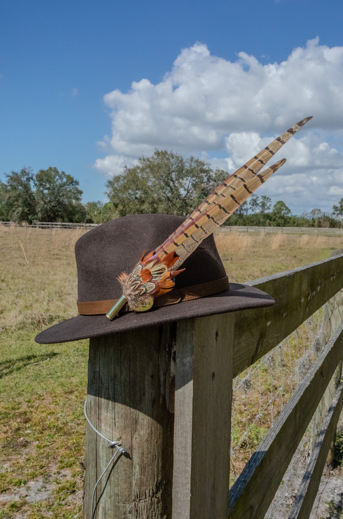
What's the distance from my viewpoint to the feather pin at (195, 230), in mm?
587 millimeters
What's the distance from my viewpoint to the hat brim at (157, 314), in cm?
58.3 centimeters
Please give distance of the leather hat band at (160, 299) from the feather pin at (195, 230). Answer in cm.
9.6 centimeters
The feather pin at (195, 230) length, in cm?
33.5 centimeters
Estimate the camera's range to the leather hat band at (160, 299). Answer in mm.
607 millimeters
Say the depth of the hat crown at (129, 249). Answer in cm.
64.5 centimeters
